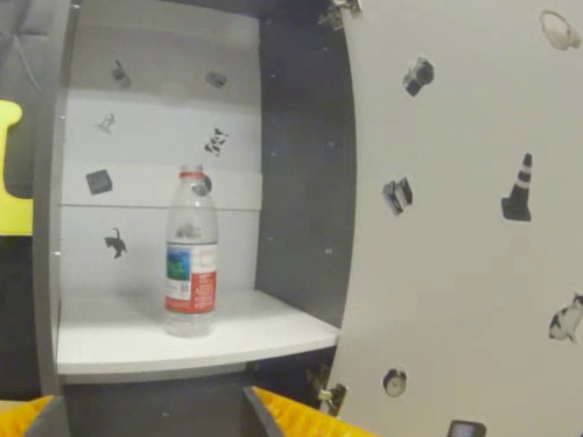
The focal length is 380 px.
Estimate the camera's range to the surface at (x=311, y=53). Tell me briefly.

Seen from the camera, the surface at (x=311, y=53) lies at a depth of 55.0 centimetres.

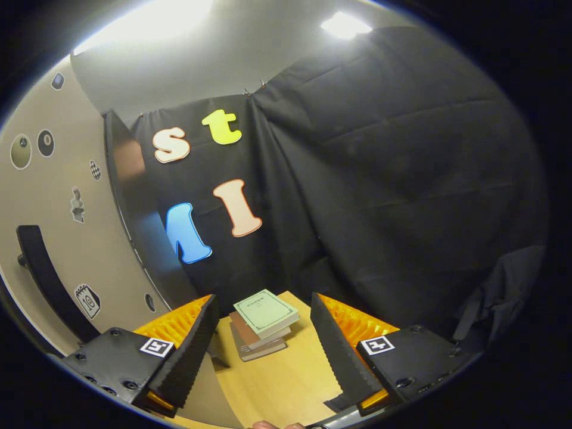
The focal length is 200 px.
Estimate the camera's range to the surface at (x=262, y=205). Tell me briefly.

Seen from the camera, the surface at (x=262, y=205) lies at a depth of 96.6 centimetres.

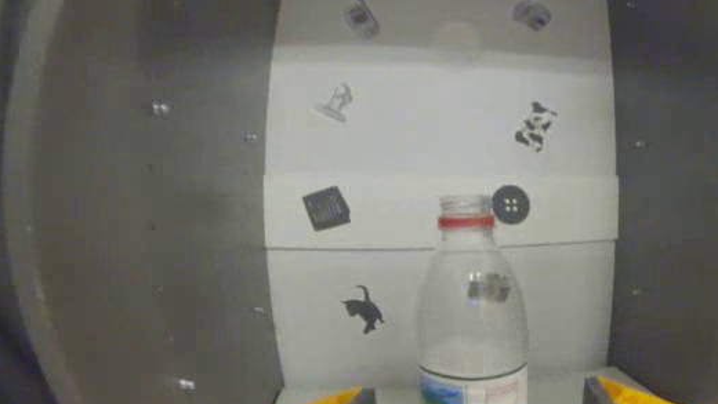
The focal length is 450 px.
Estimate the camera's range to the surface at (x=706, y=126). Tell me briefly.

Seen from the camera, the surface at (x=706, y=126) lies at a depth of 25.2 centimetres.

